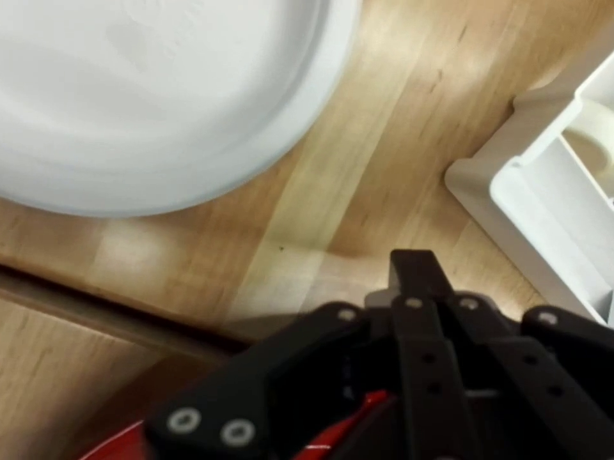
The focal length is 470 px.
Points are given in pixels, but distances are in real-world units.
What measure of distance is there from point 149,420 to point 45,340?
114 mm

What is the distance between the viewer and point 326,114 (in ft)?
0.590

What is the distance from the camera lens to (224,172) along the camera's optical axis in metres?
0.152

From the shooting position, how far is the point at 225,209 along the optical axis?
17.9 centimetres

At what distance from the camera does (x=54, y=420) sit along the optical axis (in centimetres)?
18.2

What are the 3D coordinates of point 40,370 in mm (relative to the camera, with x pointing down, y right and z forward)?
(52, -97, 177)

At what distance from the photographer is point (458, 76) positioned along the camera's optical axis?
0.188 m

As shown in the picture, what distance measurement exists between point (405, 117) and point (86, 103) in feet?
0.378

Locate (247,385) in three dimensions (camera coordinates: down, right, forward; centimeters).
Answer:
(3.1, -1.2, 9.3)

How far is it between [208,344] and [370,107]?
11.6 centimetres

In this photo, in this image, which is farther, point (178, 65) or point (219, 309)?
point (219, 309)

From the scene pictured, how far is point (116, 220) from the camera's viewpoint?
0.172 meters

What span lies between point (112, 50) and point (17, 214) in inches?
2.55

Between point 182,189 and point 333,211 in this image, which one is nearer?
point 182,189

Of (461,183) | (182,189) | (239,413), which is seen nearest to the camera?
(239,413)

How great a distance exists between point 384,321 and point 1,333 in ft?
0.451

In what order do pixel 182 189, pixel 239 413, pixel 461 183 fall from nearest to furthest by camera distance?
pixel 239 413 < pixel 182 189 < pixel 461 183

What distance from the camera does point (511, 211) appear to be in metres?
0.160

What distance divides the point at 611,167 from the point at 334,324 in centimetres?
12.8

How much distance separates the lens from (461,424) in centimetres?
7.5

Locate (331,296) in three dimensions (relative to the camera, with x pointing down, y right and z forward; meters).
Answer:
(0.028, 0.010, 0.195)

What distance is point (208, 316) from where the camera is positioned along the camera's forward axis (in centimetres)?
18.6

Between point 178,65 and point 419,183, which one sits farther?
point 419,183
